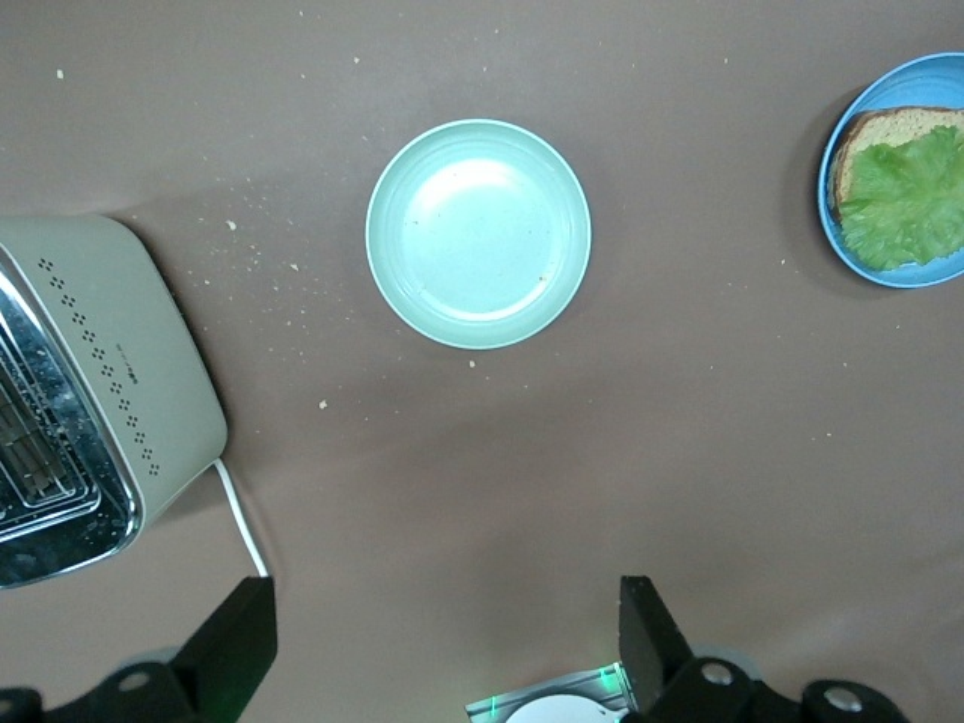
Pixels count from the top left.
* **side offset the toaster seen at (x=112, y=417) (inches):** left by 9.7
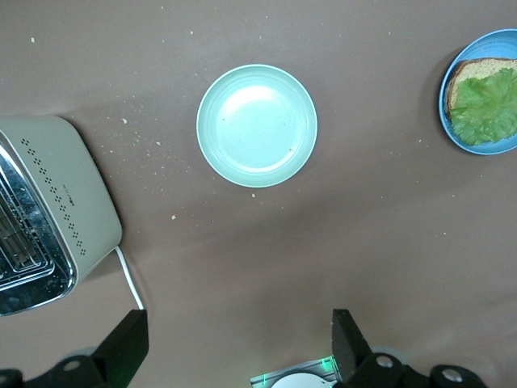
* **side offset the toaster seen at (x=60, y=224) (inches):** left by 9.7
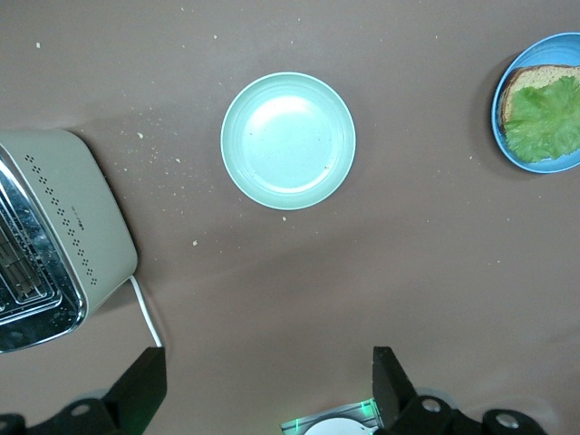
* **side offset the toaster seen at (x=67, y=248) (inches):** left by 9.7
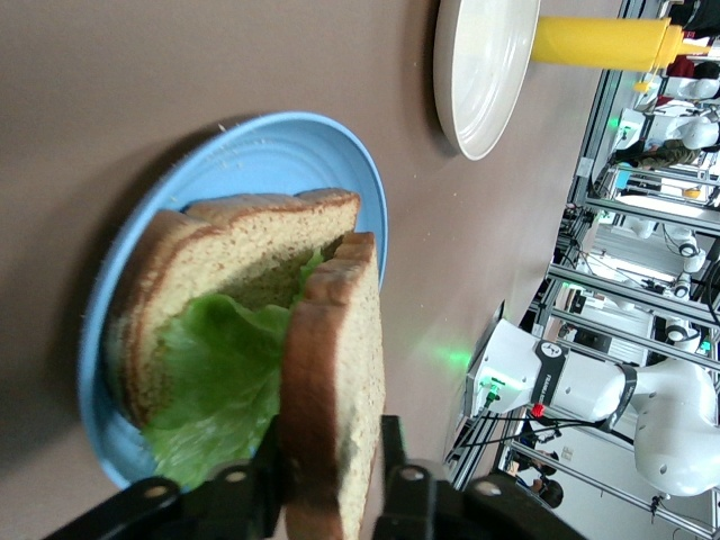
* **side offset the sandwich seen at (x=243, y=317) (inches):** left by 1.6
